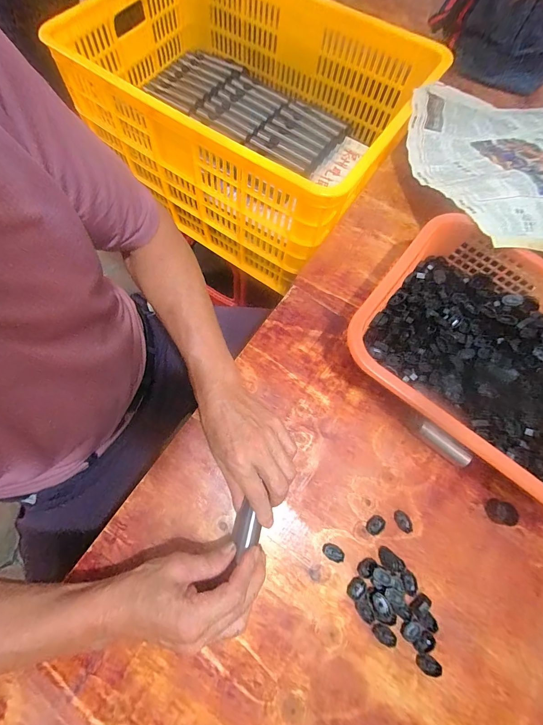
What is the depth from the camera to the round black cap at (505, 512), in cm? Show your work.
Edge pixels: (488, 513), (518, 513)
True size across the line of sight ≈ 3.5 cm
Size in pixels = 518 - 488 = 30 px
Focal length ≈ 320 px
Depth = focal length · true size / size in pixels = 320 · 3.5 / 30 = 37.3 cm
